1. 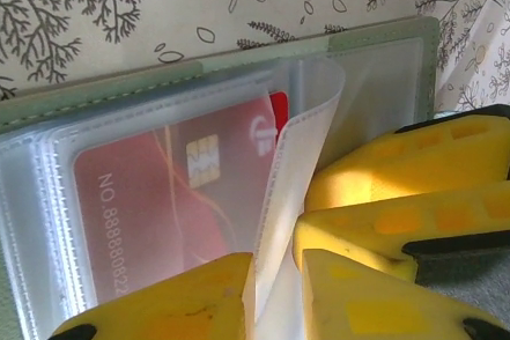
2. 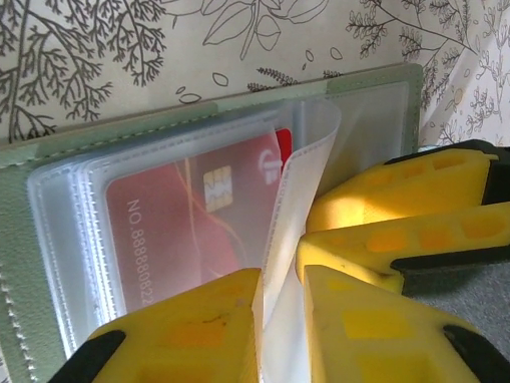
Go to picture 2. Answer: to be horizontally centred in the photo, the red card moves right.
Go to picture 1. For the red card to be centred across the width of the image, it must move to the right.
